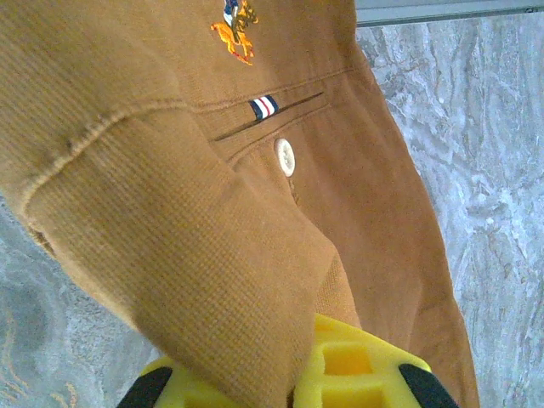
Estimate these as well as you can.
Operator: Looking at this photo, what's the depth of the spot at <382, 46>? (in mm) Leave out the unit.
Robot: 231
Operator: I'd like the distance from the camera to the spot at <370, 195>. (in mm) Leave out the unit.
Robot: 216
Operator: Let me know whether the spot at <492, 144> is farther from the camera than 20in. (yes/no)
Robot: no
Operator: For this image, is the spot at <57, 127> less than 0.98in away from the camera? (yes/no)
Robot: no
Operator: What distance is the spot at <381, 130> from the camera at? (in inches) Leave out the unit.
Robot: 8.7
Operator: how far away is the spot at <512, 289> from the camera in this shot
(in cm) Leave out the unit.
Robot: 33.0
